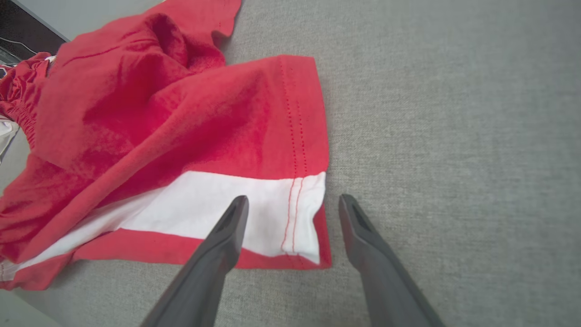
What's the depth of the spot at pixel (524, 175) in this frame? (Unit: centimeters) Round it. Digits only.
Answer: 8
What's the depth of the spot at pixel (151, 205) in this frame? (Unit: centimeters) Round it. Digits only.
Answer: 14
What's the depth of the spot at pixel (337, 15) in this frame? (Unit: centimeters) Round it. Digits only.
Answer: 14
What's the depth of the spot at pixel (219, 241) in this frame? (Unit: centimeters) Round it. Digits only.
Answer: 8
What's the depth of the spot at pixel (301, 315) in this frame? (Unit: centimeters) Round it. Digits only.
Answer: 10
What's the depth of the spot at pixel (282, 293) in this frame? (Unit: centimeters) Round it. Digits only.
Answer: 10
